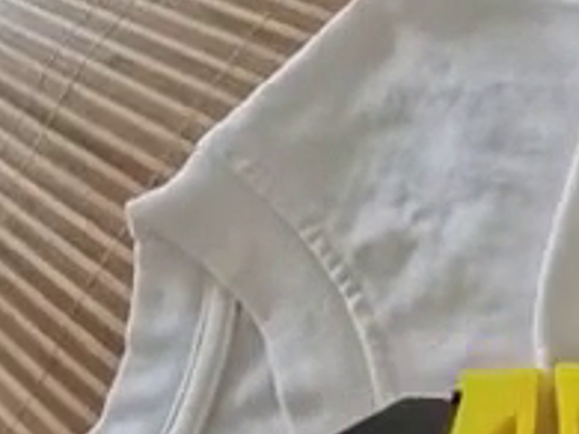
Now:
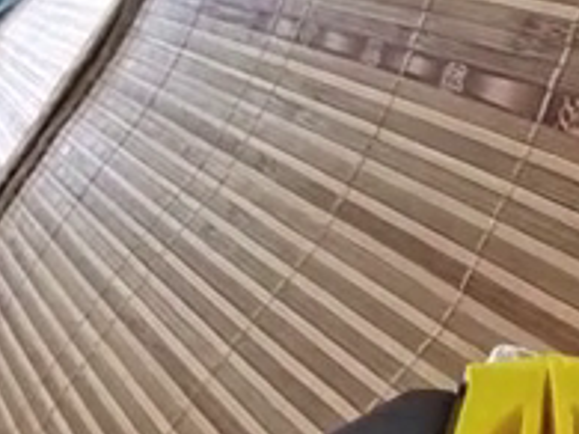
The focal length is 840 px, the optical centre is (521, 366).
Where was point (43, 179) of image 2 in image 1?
out of view
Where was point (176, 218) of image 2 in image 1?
out of view
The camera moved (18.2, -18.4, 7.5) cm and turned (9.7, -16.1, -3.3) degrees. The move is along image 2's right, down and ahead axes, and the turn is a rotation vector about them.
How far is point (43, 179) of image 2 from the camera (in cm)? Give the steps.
Same point in image 1: out of view, so can't triangulate
Depth by eye ~ 46.7 cm
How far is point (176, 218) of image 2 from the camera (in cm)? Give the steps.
Same point in image 1: out of view, so can't triangulate
Depth by eye ~ 36.6 cm
